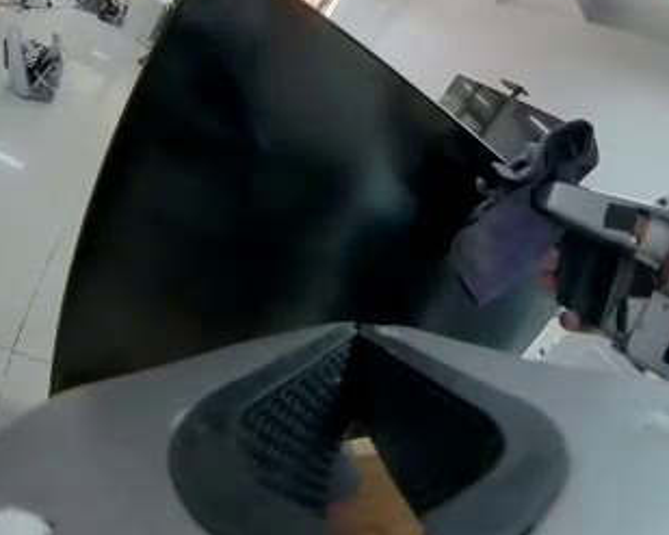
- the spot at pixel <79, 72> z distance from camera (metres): 1.93
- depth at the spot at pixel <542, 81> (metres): 2.15
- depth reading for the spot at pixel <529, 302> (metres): 0.38
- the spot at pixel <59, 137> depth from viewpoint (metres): 1.48
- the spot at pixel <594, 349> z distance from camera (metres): 0.86
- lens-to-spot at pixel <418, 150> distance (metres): 0.19
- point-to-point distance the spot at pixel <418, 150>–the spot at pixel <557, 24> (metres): 3.33
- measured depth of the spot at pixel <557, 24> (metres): 2.01
